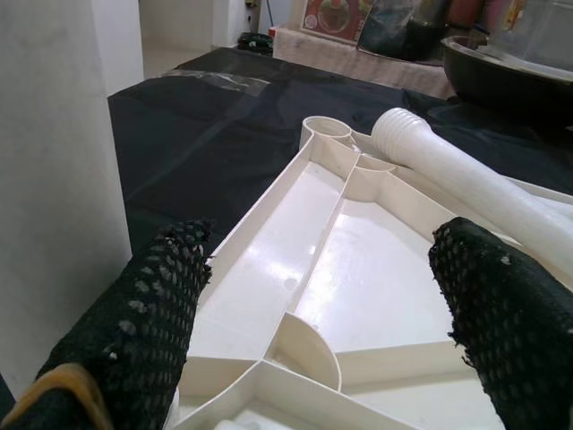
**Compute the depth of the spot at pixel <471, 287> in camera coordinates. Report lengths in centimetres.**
Depth: 8.0 centimetres.

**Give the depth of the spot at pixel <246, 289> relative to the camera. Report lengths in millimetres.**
I'd estimate 196 millimetres.

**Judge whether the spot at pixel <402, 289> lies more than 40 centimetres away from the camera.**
Nope.

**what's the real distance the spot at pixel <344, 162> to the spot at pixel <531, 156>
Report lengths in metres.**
Looks like 0.335 metres.

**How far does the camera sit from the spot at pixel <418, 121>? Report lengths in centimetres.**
I'd estimate 31.7 centimetres.

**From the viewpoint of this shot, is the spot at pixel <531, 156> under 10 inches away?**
Nope.

